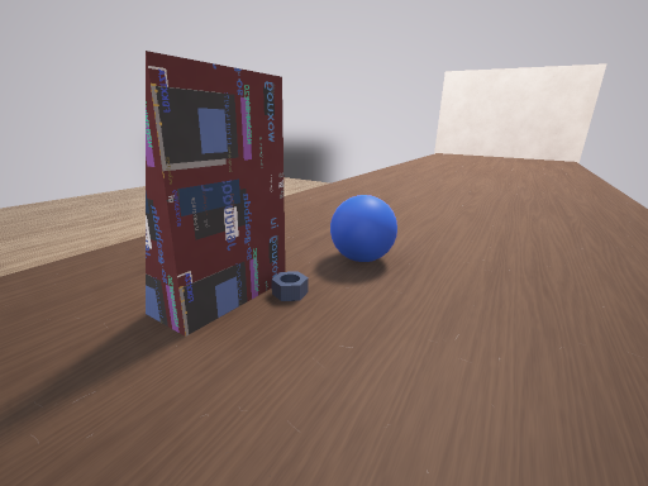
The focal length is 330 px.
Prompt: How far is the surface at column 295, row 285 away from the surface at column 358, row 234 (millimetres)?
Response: 80

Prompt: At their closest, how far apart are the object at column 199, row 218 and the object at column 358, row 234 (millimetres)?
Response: 56

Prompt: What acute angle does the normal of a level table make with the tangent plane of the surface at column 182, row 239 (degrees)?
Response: 0

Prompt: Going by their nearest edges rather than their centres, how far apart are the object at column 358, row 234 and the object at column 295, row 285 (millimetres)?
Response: 56

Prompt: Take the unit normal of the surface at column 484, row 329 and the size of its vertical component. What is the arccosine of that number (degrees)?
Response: 0

